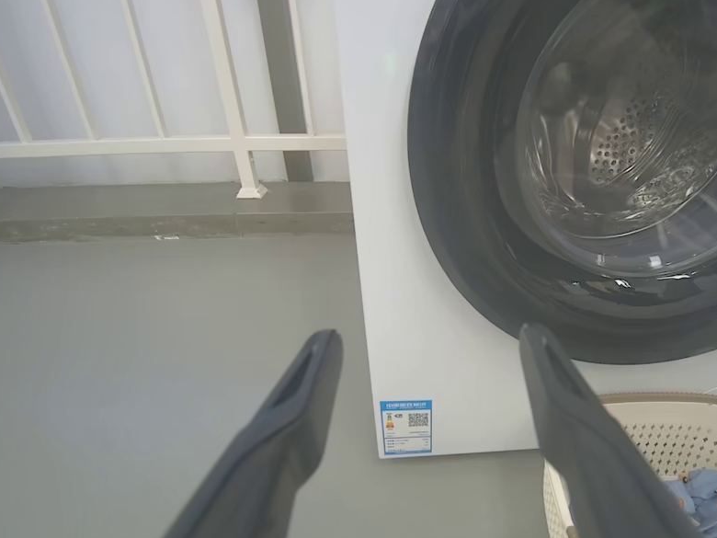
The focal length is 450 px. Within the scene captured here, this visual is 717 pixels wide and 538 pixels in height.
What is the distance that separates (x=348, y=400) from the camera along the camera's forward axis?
71.8 cm

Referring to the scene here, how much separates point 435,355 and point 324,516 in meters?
0.247

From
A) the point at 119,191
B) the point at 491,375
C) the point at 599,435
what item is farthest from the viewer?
the point at 119,191

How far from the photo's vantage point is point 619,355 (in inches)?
17.73

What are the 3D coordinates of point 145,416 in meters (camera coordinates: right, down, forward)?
(-0.311, 0.220, 0.745)

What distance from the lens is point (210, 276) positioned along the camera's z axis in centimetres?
109.3

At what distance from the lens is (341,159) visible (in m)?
1.205

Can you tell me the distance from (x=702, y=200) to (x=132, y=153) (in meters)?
1.214

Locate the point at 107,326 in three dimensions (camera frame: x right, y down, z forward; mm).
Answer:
(-469, 110, 956)

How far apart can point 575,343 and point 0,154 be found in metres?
1.362

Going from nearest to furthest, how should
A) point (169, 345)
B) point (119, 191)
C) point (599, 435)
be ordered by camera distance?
point (599, 435)
point (169, 345)
point (119, 191)

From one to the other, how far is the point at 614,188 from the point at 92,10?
1.123m

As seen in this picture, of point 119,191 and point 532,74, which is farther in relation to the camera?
point 119,191

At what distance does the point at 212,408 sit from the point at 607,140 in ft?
2.164

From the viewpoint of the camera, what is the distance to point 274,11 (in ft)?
3.226

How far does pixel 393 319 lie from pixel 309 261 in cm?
65.3

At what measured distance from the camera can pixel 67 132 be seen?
1195 mm

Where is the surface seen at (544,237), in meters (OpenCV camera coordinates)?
(0.184, -0.030, 0.430)

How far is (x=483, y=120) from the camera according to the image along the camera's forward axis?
0.368 m

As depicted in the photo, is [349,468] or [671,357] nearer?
[671,357]

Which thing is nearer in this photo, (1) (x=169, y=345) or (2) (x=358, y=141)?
(2) (x=358, y=141)

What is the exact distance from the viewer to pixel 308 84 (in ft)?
3.508

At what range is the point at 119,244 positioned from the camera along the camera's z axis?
1.267m
